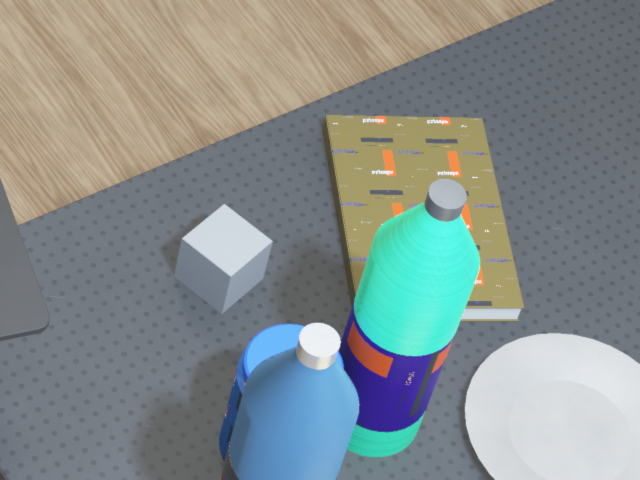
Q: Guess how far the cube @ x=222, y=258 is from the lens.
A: 6.4 feet.
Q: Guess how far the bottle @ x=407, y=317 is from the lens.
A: 5.7 feet.
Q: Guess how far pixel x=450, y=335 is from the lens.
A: 5.9 feet.
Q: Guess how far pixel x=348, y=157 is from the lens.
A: 6.9 feet.
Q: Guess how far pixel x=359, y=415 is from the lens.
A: 6.1 feet.
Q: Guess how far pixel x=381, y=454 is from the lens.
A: 6.3 feet.
